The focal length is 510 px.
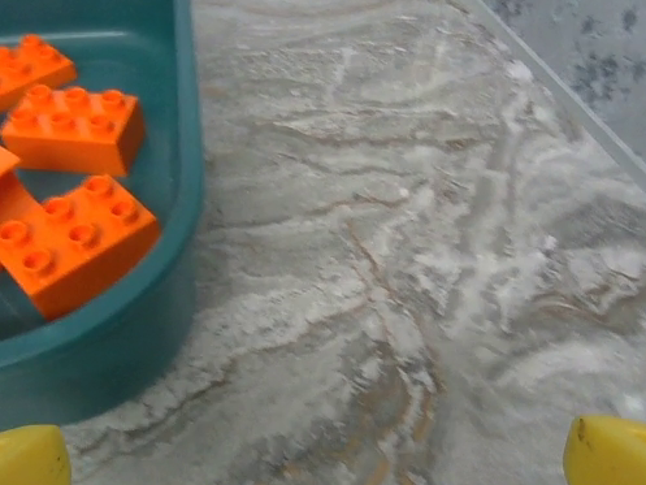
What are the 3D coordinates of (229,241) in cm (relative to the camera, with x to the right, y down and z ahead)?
(-3.7, 0.0, 20.1)

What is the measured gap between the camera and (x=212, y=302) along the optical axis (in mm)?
182

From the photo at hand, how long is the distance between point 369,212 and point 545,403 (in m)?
0.10

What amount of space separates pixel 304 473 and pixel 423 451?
3.7 centimetres

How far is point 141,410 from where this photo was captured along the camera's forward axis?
0.512 feet

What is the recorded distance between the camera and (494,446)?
0.511 ft

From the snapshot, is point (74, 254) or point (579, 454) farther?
point (74, 254)

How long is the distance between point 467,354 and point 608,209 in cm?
10.4

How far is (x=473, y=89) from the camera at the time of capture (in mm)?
278

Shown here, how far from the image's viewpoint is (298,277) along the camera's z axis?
19.1 cm

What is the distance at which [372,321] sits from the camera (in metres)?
0.18

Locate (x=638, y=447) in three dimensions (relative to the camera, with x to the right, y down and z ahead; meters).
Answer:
(0.047, 0.031, 0.076)

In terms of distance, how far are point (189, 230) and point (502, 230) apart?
142mm

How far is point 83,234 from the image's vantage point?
6.72 inches

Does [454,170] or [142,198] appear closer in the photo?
[142,198]

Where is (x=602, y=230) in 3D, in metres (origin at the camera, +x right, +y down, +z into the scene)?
(0.118, -0.005, 0.216)

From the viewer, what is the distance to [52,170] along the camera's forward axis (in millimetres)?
214

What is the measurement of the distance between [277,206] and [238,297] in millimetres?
47

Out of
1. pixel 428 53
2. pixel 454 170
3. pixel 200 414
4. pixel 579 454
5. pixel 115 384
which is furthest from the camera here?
pixel 428 53

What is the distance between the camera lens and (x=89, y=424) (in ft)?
0.50

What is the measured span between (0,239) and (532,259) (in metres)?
0.19

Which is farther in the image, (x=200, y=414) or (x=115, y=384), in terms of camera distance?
(x=200, y=414)

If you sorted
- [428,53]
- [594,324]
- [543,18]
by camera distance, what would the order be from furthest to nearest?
[543,18]
[428,53]
[594,324]
